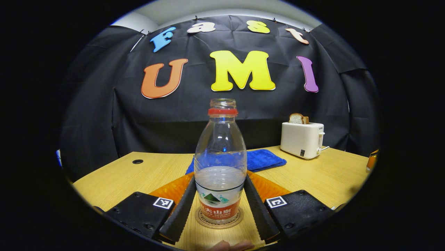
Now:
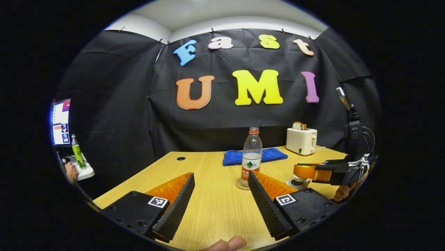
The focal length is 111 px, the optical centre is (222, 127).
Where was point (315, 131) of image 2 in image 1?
[321, 125]
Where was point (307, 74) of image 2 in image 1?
[303, 60]
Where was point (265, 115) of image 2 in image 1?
[252, 104]
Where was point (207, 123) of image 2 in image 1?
[173, 116]
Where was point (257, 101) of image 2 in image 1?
[241, 86]
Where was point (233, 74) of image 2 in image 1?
[211, 54]
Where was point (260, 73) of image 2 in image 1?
[246, 54]
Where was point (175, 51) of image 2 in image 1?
[152, 39]
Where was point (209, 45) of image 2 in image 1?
[188, 30]
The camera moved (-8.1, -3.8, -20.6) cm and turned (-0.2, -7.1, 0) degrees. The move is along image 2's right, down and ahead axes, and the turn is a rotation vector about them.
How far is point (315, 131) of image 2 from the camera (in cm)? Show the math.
Same point in image 1: (321, 125)
Lens distortion: too large to triangulate
Depth by eye ~ 48.7 cm
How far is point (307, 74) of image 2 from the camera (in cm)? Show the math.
Same point in image 1: (303, 60)
Lens distortion: too large to triangulate
Depth by eye ~ 60.1 cm
